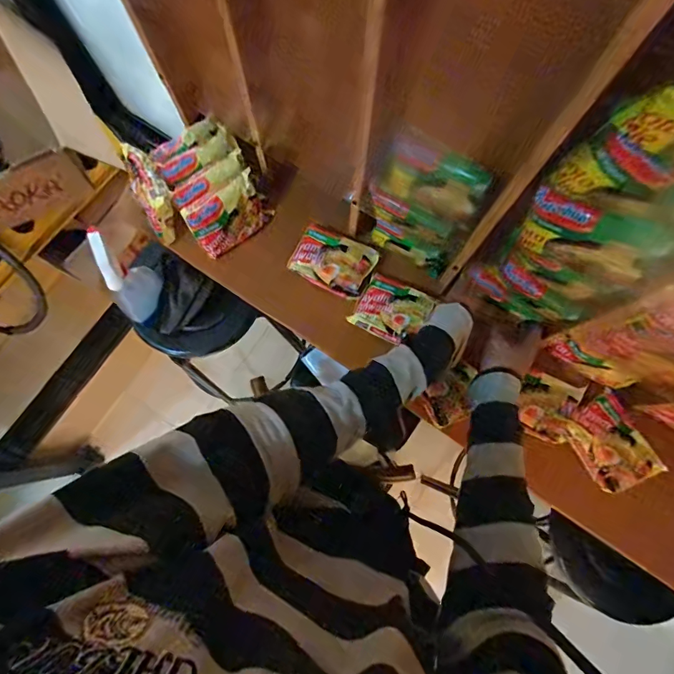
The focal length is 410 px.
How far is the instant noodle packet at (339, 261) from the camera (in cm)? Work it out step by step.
Edges: (296, 246), (369, 280)
Physical size ≈ 13.0 cm
Apparent size = √((369 - 296)² + (280 - 246)²) = 81 px
Distance from the camera = focal length · physical size / apparent size = 410 · 13.0 / 81 = 65.8 cm
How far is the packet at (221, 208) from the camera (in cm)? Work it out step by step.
Edges: (194, 239), (262, 195)
Physical size ≈ 12.8 cm
Apparent size = √((262 - 194)² + (239 - 195)²) = 81 px
Distance from the camera = focal length · physical size / apparent size = 410 · 12.8 / 81 = 64.8 cm
